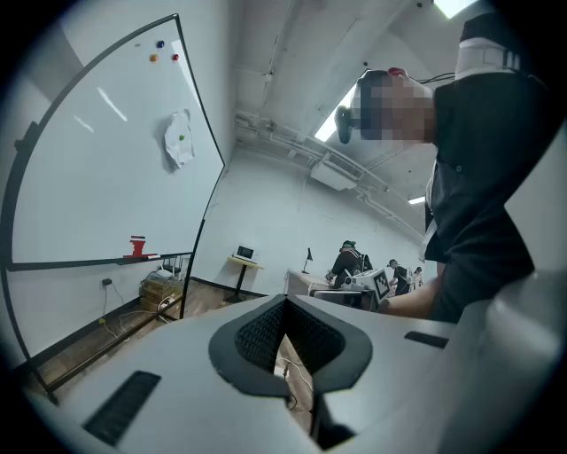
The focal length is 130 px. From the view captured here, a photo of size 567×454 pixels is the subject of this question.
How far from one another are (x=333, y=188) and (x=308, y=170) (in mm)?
775

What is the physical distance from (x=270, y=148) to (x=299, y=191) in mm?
1150

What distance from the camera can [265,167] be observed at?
2805 mm

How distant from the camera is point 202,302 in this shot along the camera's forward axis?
168.8 centimetres

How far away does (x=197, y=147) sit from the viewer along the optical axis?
27.47 inches

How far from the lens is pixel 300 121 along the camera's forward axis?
193.3cm

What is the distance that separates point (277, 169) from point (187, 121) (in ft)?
8.243

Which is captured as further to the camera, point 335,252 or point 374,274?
point 335,252

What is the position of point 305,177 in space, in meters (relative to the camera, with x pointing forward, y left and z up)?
(3.034, -0.537, 1.203)

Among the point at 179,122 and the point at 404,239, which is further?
the point at 404,239

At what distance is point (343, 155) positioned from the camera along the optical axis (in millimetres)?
2136

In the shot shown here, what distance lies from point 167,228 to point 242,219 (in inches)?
77.31

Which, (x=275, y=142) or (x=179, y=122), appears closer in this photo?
(x=179, y=122)

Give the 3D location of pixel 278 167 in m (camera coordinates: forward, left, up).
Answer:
(2.880, 0.088, 1.395)

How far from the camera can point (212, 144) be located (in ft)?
2.789

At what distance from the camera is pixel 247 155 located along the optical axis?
8.911ft

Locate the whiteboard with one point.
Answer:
(97,160)

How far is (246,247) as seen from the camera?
2322 millimetres
